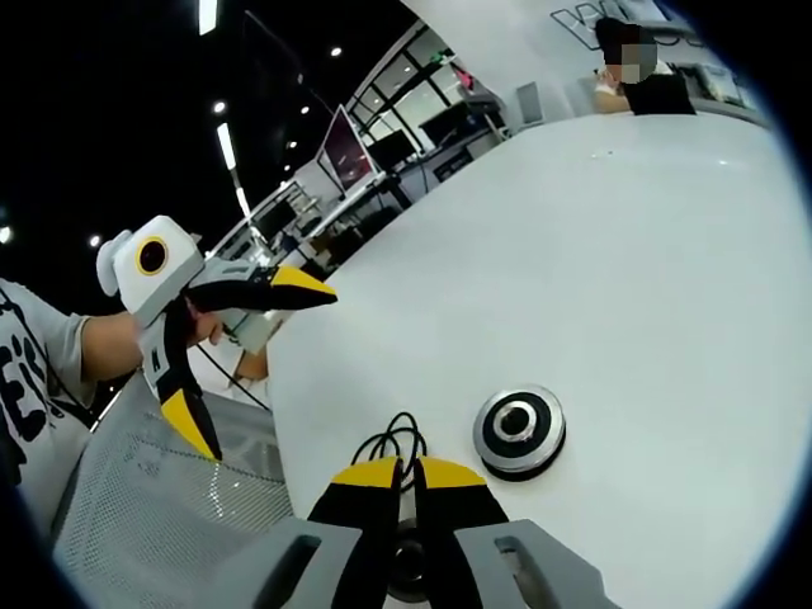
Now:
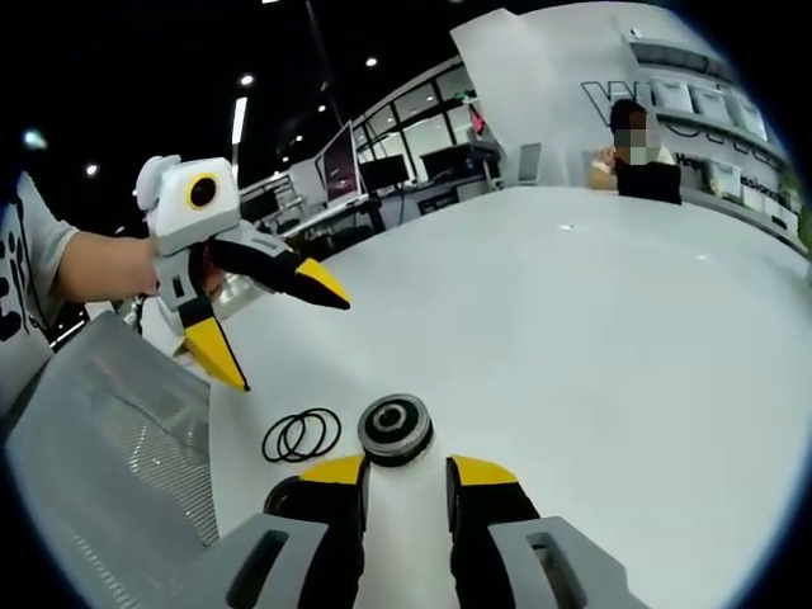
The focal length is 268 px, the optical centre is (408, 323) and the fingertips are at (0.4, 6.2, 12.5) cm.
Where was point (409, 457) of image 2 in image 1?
[539, 467]
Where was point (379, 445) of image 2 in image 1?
[507, 460]
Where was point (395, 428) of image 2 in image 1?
[525, 435]
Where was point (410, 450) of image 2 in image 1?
[545, 460]
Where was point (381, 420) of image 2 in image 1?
[504, 426]
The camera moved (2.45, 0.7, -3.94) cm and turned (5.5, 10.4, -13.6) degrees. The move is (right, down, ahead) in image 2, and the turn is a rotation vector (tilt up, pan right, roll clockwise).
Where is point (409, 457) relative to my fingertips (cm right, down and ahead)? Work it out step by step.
Match in image 1: (539, 467)
Lens distortion: too large to triangulate
Depth ~ 13.3 cm
Right of the camera ~ 0.0 cm
Down from the camera ~ 7.3 cm
From the fingertips = (right, down, depth) - fingertips = (0.0, 7.3, 13.3) - (0.4, 6.2, 12.5) = (-0.4, 1.1, 0.8) cm
Would the fingertips close on that exact spot? maybe
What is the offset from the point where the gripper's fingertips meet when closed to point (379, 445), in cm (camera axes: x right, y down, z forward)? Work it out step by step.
Match in image 1: (507, 460)
Lens distortion: too large to triangulate
Depth ~ 13.2 cm
Right of the camera ~ -1.5 cm
Down from the camera ~ 6.5 cm
From the fingertips = (right, down, depth) - fingertips = (-1.5, 6.5, 13.2) - (0.4, 6.2, 12.5) = (-1.9, 0.3, 0.7) cm
Would the fingertips close on that exact spot? maybe
